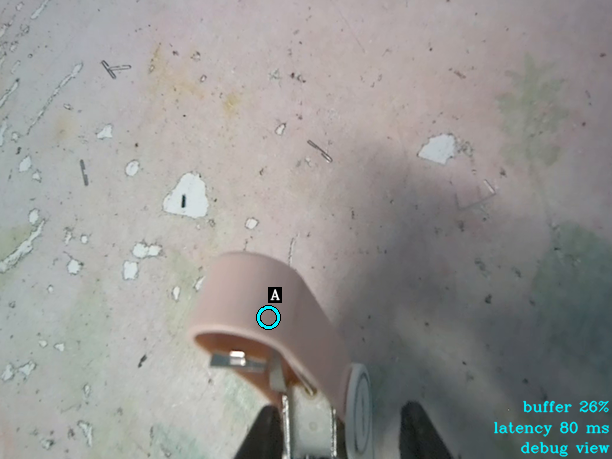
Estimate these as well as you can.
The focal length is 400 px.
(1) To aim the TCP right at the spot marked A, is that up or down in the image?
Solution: Up
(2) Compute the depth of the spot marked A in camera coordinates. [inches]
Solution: 3.0 in
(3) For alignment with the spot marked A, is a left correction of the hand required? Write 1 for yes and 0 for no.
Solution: 1
